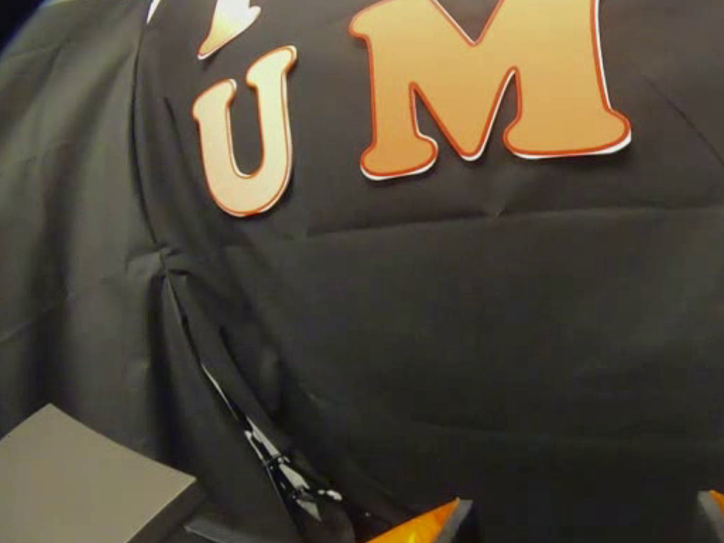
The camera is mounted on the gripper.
From the lens, the surface at (560, 326) is about 58.6cm away.
Measured in 3D, the distance from the surface at (531, 133) to the surface at (666, 484) is 65.3cm.
The depth of the surface at (532, 405) is 64.5cm.
